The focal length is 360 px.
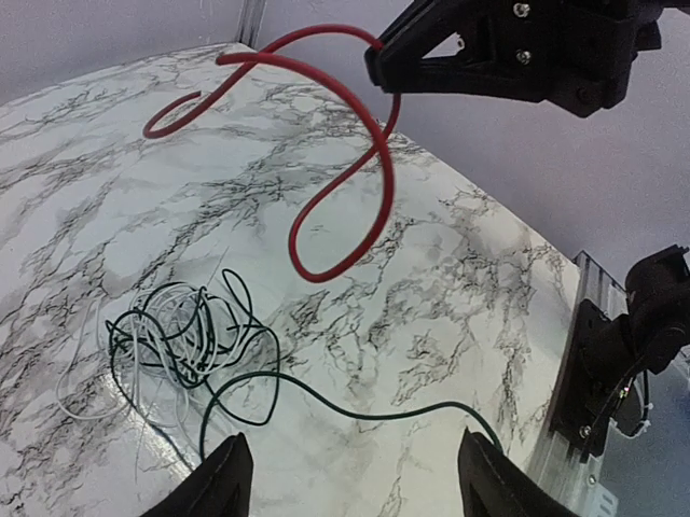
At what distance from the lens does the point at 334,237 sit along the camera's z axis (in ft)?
1.056

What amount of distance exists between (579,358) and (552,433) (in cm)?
9.9

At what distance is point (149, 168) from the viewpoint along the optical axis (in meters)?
0.305

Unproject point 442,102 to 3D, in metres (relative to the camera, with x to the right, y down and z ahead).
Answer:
(0.133, -0.238, 0.486)

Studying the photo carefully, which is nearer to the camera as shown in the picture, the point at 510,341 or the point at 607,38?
the point at 607,38

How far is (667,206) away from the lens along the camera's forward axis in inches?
14.29

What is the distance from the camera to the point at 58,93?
341 mm

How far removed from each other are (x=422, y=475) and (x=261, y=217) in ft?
0.795

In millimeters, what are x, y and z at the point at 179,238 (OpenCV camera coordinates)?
(-138, -22, 268)

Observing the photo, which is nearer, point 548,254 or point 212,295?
point 212,295

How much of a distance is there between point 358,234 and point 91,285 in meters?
0.232

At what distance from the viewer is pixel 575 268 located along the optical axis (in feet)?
1.400

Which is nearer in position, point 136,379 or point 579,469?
point 136,379

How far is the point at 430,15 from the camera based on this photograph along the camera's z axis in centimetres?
10.7

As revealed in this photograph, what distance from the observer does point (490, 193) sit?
0.506 m

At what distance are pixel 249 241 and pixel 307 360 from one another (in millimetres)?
111

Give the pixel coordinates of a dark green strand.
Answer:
(366, 415)

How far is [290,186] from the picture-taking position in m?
0.348
